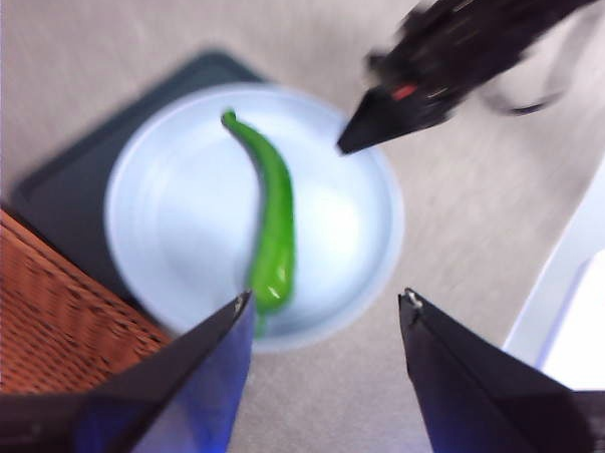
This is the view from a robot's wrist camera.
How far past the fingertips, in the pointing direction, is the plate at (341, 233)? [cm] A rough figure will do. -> Approx. 28 centimetres.
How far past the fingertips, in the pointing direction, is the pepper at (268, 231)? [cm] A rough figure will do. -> Approx. 21 centimetres.
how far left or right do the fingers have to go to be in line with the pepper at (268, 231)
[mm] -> Left 46 millimetres.
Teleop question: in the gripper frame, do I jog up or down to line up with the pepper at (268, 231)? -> Down.
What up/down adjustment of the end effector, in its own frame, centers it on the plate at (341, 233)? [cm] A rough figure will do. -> Down 9 centimetres.
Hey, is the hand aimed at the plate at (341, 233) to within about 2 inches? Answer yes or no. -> No.
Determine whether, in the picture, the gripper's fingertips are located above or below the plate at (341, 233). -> Below.
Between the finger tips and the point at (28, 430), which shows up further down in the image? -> The point at (28, 430).
